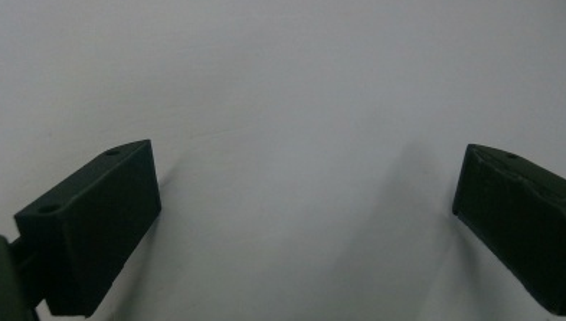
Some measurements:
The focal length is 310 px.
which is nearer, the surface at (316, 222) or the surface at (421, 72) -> surface at (316, 222)
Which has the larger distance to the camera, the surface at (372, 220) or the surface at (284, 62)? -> surface at (284, 62)
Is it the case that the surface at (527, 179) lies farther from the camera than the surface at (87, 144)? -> no
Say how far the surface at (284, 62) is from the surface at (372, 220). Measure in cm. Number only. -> 7.0
